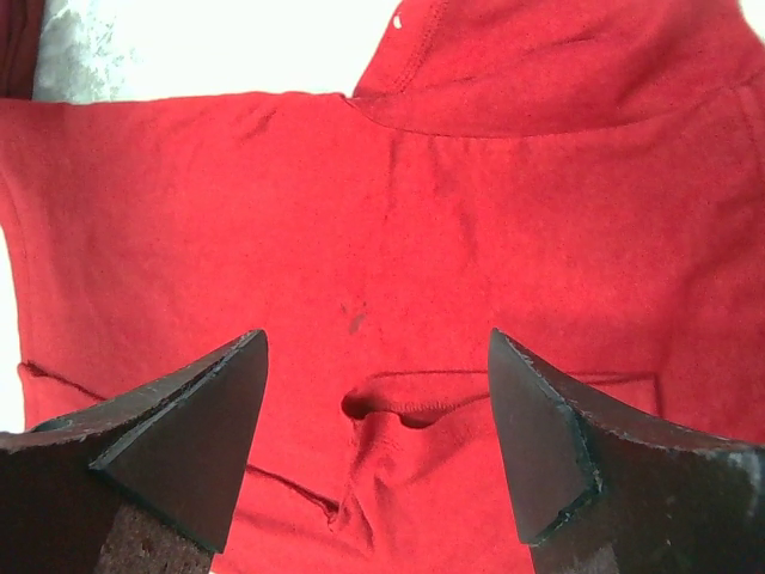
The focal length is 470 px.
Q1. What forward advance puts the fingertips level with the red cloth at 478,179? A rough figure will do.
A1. The fingertips would draw even with the red cloth at 478,179 after a forward move of 13 cm.

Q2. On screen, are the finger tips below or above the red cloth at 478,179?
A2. The finger tips appear below the red cloth at 478,179 in the image.

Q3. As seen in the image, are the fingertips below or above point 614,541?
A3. The fingertips appear above point 614,541 in the image.

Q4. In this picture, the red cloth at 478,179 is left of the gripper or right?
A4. For alignment with the red cloth at 478,179, the direction of travel is right.

